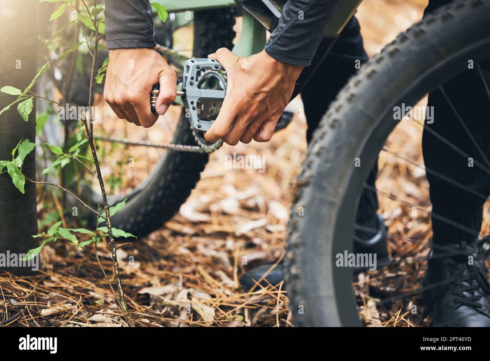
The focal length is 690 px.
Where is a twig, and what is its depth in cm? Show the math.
Pixel: (101, 185)
Edge pixels: (84, 3), (128, 324)
Size in pixels = sqrt((128 - 84)^2 + (324 - 3)^2) = 324 px
Real size: about 49.7 cm
Depth = focal length * real size / size in pixels = 690 * 49.7 / 324 = 105.8 cm
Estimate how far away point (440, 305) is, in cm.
110.7
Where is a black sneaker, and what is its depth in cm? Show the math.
Pixel: (360, 246)
Edge pixels: (240, 282), (385, 238)
Size in pixels = sqrt((385 - 240)^2 + (282 - 238)^2) = 152 px
Real size: about 28.9 cm
Depth = focal length * real size / size in pixels = 690 * 28.9 / 152 = 131.2 cm
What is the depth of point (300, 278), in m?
0.848
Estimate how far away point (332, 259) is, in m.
0.854
